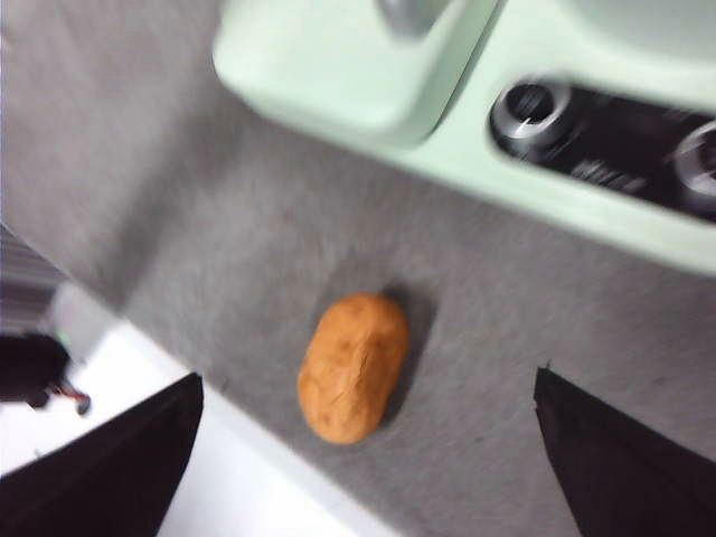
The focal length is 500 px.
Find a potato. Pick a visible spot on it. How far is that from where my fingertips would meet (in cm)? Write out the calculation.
Where the fingertips would meet: pixel (370, 388), depth: about 12.3 cm
Potato: pixel (352, 365), depth: about 28.7 cm
Forward = object depth - fingertip depth = 28.7 - 12.3 = 16.4 cm
Right of the fingertips: about -0.9 cm
Down from the fingertips: about 2.6 cm
Total distance = sqrt(forward^2 + right^2 + down^2) = sqrt(16.4^2 + (-0.9)^2 + 2.6^2) = 16.6 cm
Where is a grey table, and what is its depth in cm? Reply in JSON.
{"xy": [225, 257], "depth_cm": 40.5}
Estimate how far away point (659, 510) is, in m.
0.08
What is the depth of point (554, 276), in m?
0.29
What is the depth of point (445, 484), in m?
0.30
